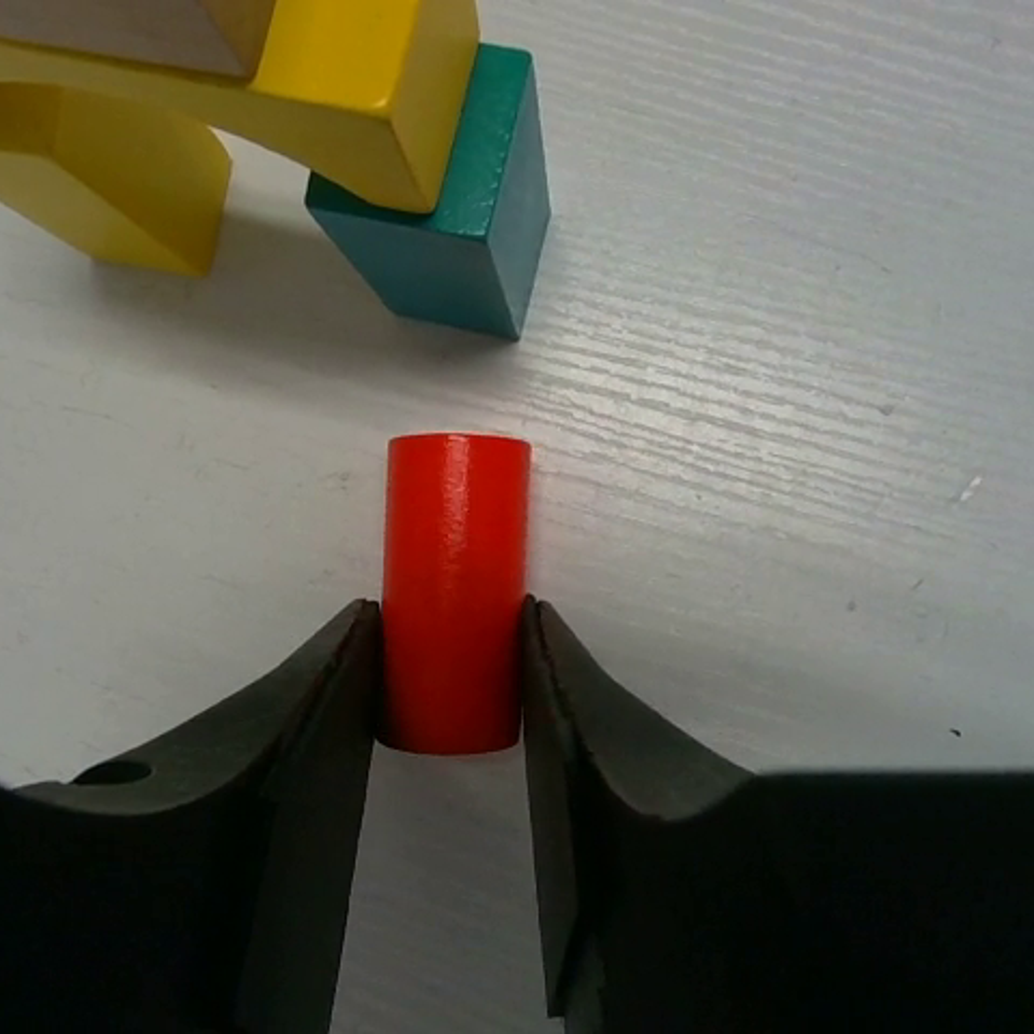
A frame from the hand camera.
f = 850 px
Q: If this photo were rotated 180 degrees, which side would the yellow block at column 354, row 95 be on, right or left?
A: right
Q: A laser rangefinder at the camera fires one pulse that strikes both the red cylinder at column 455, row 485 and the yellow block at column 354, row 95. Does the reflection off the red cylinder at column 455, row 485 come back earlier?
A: no
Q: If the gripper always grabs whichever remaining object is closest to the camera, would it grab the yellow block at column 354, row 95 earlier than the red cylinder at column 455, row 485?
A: yes
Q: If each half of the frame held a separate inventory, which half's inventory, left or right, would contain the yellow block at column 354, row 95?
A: left
